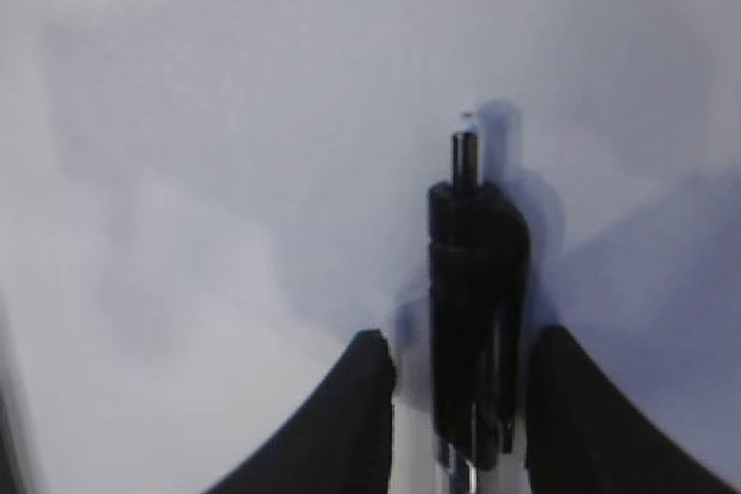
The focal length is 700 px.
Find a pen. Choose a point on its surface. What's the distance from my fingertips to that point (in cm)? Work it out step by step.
Where the fingertips would meet: pixel (453, 348), depth ≈ 12.1 cm
Pen: pixel (478, 232), depth ≈ 10.7 cm
Ahead = object depth − fingertip depth = 10.7 − 12.1 = -1.4 cm
Right of the fingertips ≈ 0.4 cm
Down from the fingertips ≈ -2.1 cm
Distance = √(ahead² + right² + down²) = √((-1.4)² + 0.4² + (-2.1)²) = 2.6 cm
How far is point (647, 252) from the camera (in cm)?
11.2
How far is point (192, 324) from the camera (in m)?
0.13
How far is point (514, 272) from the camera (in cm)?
10.9
